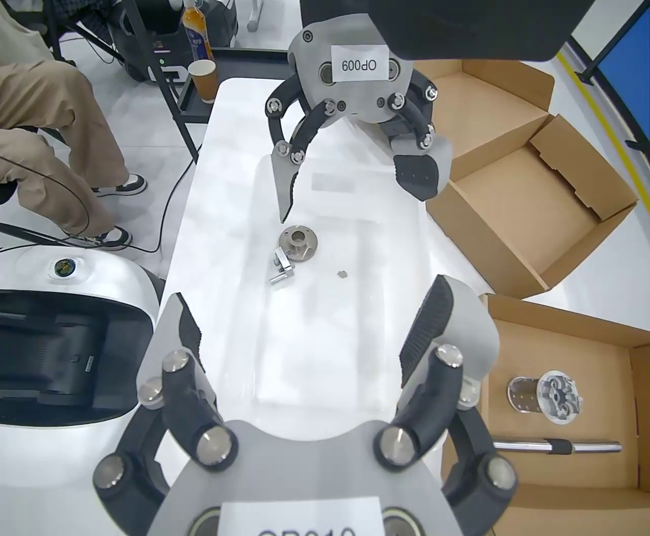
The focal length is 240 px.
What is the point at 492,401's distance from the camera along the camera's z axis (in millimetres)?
293

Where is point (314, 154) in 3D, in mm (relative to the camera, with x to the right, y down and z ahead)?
(-9, -186, 408)

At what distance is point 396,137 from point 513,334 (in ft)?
1.043

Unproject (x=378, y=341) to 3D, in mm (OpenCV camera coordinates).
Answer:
(74, 99, 310)

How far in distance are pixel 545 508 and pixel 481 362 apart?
0.274m

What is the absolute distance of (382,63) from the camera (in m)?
0.140

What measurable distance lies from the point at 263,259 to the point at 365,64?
0.251 metres

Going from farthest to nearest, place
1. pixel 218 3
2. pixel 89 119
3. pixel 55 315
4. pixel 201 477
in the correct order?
pixel 218 3 > pixel 89 119 > pixel 55 315 > pixel 201 477

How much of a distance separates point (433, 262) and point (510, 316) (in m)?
0.122

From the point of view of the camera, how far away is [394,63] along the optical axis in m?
0.143

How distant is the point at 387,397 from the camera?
0.289 metres

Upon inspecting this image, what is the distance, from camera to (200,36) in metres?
0.697

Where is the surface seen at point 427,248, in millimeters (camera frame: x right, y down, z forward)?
(160, -24, 362)

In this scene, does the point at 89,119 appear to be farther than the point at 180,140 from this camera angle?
No

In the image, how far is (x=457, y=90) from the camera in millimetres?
437

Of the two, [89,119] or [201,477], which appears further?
[89,119]

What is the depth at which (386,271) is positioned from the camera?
344mm

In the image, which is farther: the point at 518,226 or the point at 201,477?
the point at 518,226

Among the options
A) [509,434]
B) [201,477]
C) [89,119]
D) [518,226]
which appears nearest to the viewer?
[201,477]

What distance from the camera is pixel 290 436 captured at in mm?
266

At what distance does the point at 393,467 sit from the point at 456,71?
684mm

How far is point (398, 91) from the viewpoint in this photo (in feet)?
0.500

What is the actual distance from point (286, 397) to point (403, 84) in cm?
31.3
